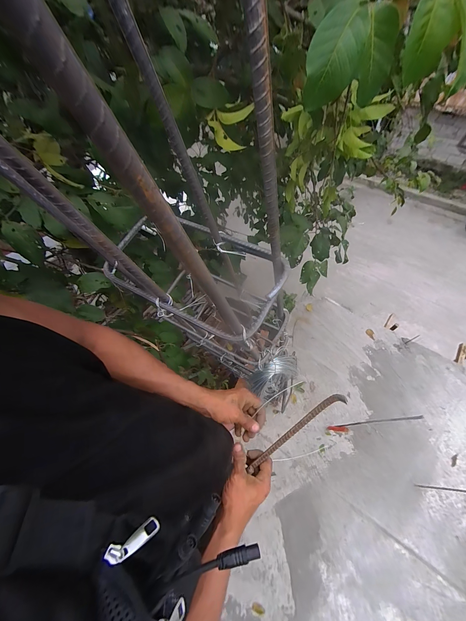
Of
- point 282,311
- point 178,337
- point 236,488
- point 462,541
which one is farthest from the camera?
point 462,541

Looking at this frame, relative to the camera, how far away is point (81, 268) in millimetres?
702

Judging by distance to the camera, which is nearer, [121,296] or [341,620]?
[121,296]

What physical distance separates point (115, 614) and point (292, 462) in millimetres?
2290

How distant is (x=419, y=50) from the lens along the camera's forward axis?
0.331m

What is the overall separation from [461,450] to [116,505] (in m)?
2.865

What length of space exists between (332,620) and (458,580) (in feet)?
3.042

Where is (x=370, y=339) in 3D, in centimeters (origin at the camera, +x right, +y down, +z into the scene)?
(139.5, 29.5, 245.0)

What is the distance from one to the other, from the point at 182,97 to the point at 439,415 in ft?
9.422

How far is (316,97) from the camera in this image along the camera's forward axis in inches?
13.62

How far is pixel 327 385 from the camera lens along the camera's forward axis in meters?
2.304

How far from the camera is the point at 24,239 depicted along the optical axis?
0.608m

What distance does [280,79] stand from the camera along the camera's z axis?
701 millimetres

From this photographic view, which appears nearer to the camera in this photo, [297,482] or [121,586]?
[121,586]

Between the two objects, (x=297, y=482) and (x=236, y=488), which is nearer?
(x=236, y=488)

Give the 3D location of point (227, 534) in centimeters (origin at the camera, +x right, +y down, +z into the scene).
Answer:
(-0.8, 32.7, 35.3)

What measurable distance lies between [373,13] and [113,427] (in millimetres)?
581

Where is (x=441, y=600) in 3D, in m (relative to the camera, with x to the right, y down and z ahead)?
(1.388, 1.928, 1.609)

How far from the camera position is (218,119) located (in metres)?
0.640

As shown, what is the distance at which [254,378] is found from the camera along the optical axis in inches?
24.06

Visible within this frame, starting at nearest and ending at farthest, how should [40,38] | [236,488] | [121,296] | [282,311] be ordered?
[40,38], [236,488], [282,311], [121,296]

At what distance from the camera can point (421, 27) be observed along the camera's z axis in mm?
316

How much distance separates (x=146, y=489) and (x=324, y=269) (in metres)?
1.028
